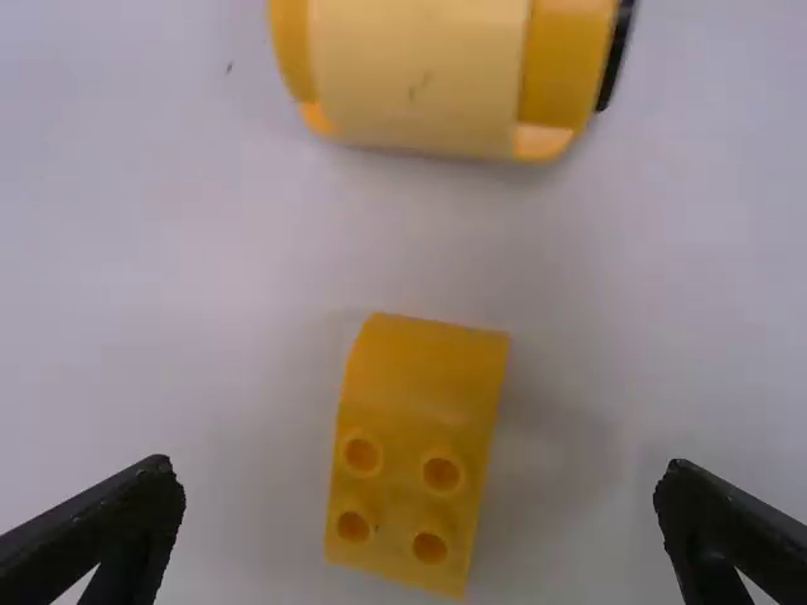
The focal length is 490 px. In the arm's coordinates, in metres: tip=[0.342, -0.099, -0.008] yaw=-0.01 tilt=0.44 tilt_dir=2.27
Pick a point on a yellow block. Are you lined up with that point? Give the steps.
Yellow block: at (416, 421)
Going straight down, the gripper lands at: (418, 483)
Gap right in the image ≈ 0.000 m
Gap up in the image ≈ 0.012 m
Image right, in the arm's axes = (cos(yaw), sin(yaw)) = (cos(-0.01), sin(-0.01)) = (1.000, -0.010)
Image up, in the arm's axes = (-sin(yaw), cos(yaw)) = (0.010, 1.000)
Move = gap right * image right + gap up * image up = 0.000 * (1.000, -0.010) + 0.012 * (0.010, 1.000) = (0.000, 0.012) m
Goal = tip + move = (0.342, -0.099) + (0.000, 0.012) = (0.342, -0.087) m
Distance to move = sqrt(0.000^2 + 0.012^2) = 0.012 m
Lined up (within 0.02 m)? 0.012 < 0.02, so yes
